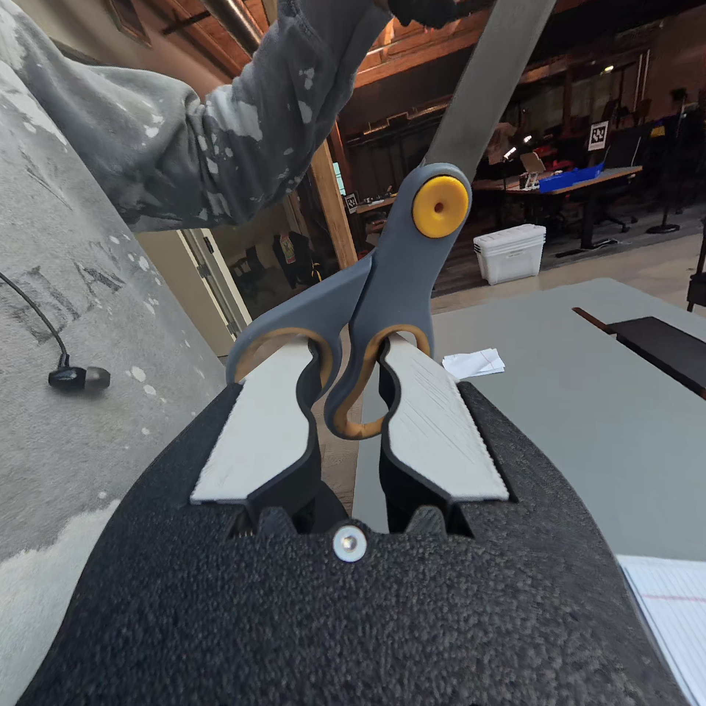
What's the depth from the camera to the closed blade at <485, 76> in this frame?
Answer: It's about 0.090 m away.
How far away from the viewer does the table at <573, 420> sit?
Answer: It's about 0.512 m away.
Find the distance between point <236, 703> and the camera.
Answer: Maybe 0.037 m.
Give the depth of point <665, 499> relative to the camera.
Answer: 0.374 m.
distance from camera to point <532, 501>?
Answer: Point <532, 501> sits about 0.062 m away.
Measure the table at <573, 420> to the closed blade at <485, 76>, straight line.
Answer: It comes to 0.577 m.
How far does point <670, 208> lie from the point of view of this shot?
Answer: 3.542 m, roughly.
